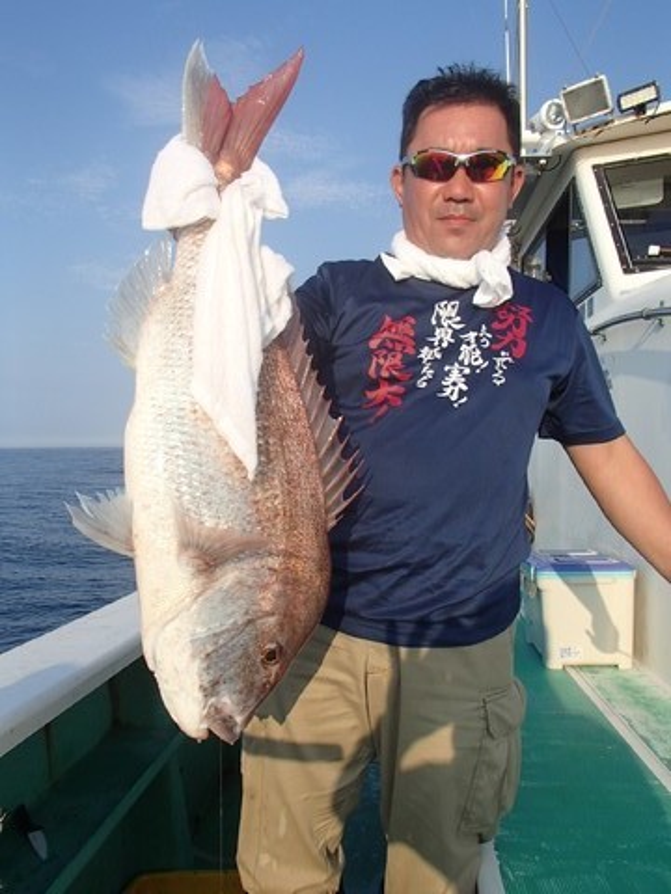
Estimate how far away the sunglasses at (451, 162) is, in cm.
98.2
